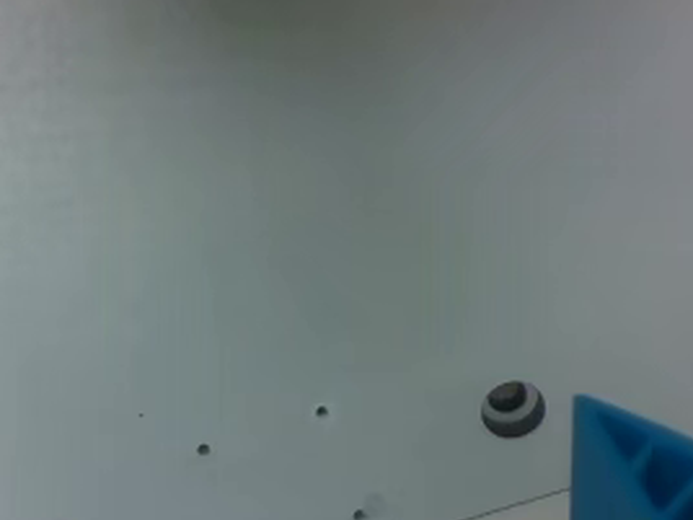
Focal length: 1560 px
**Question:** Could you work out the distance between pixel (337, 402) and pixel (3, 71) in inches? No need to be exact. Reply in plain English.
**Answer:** About 6in, straight-line.

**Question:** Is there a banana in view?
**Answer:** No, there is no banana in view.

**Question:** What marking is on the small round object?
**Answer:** A pale curved band

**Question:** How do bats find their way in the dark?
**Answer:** Many bats use echolocation, listening for the echoes of their calls.

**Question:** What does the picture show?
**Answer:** A plain pale grey surface with a few small dark holes, a small round dark-and-light object, and part of a blue piece at the lower right.

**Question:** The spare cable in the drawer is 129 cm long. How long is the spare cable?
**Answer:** 129 cm

